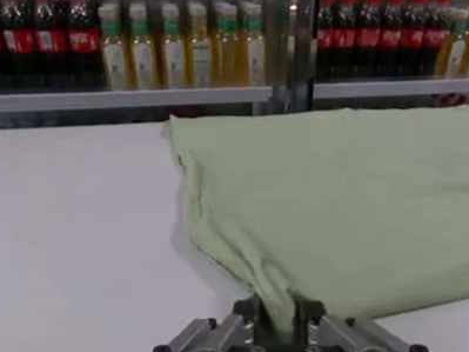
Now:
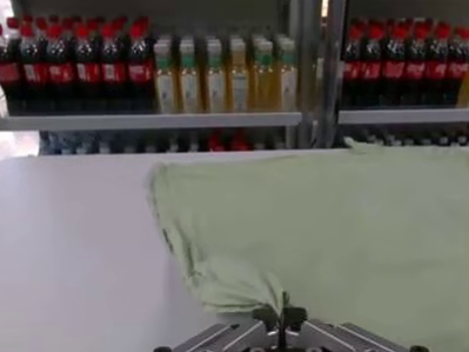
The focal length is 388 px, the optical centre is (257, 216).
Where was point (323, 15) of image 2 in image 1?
out of view
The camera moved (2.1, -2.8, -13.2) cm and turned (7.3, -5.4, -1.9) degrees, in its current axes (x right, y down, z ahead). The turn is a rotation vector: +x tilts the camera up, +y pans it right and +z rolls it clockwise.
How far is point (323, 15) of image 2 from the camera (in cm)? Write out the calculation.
Match in image 1: out of view, so can't triangulate
Depth by eye ≈ 101.1 cm
